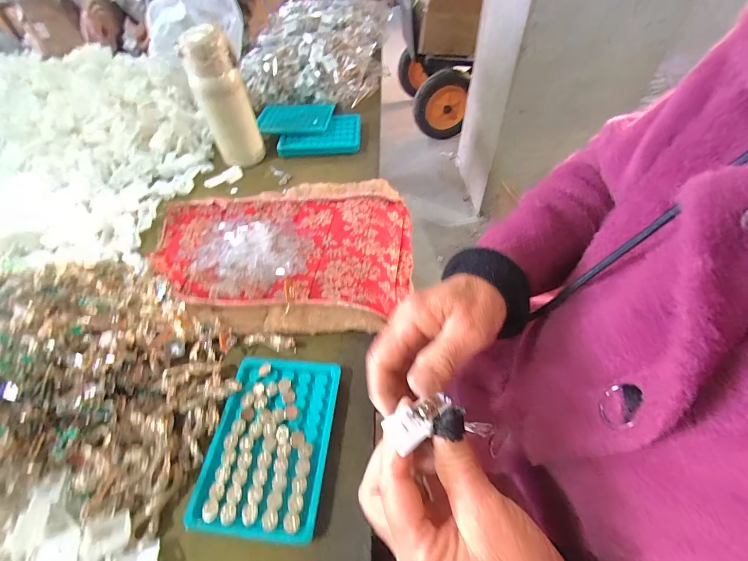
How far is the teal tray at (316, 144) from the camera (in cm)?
56.2
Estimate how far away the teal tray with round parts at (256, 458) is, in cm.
27.8
